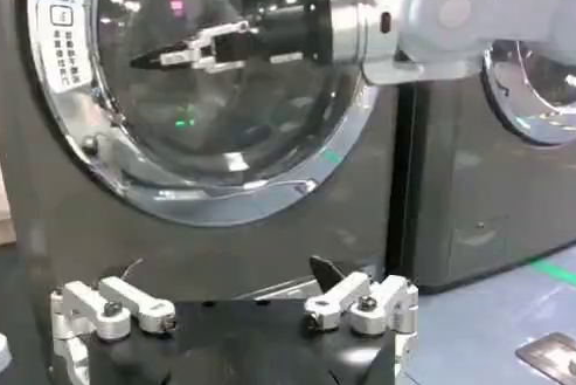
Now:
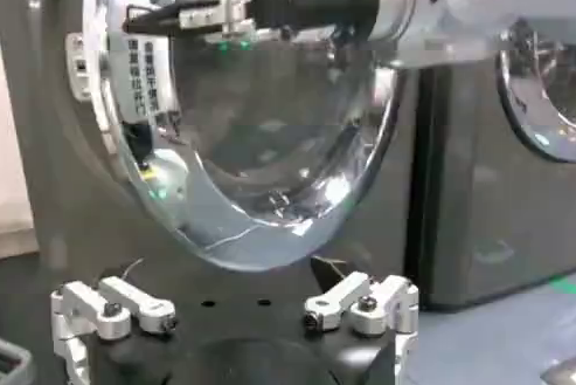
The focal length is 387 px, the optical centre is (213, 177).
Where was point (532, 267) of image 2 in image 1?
[512, 250]
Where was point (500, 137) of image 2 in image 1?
[482, 121]
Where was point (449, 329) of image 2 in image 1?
[430, 311]
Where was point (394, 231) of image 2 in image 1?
[377, 215]
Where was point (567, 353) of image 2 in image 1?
[541, 331]
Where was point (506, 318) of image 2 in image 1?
[486, 300]
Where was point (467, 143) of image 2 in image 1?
[450, 127]
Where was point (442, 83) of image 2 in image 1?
hidden
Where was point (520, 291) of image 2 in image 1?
[500, 274]
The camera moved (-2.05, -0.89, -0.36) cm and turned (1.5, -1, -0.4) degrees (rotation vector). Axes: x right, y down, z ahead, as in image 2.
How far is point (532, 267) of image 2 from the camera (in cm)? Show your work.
Same point in image 1: (512, 250)
Lens distortion: small
With the camera's turn undone = (512, 250) rotated by (-1.5, 1, 0.4) degrees = (524, 264)
Parallax in x = 524 - 532 = -8 px, too small to triangulate
Depth ≈ 92.7 cm
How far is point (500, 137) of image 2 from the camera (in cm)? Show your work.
Same point in image 1: (482, 121)
Lens distortion: small
With the camera's turn undone = (482, 121) rotated by (-1.5, 1, 0.4) degrees = (492, 133)
Parallax in x = 492 - 500 = -8 px, too small to triangulate
Depth ≈ 78.9 cm
